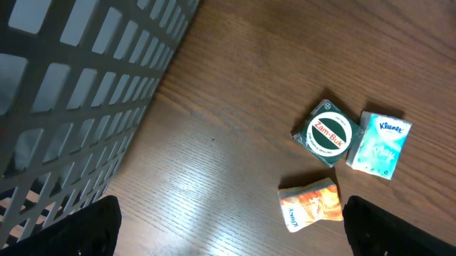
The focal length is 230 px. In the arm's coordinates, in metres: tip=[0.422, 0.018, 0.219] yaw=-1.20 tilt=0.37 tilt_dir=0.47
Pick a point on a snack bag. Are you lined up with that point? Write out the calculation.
Snack bag: at (309, 202)
Spot straight below the gripper: (235, 138)
Gap right in the picture: about 0.094 m
Gap up in the picture: about -0.075 m
Picture right, in the arm's axes = (cos(yaw), sin(yaw)) = (cos(-1.20), sin(-1.20)) = (0.362, -0.932)
Picture up, in the arm's axes = (-sin(yaw), cos(yaw)) = (0.932, 0.362)
Move = gap right * picture right + gap up * picture up = 0.094 * (0.362, -0.932) + (-0.075) * (0.932, 0.362) = (-0.036, -0.115) m
Target = tip + move = (0.422, 0.018) + (-0.036, -0.115) = (0.386, -0.097) m
Distance to move = sqrt((-0.036)^2 + (-0.115)^2) = 0.121 m
Lined up (within 0.02 m)? 0.121 >= 0.02, so no
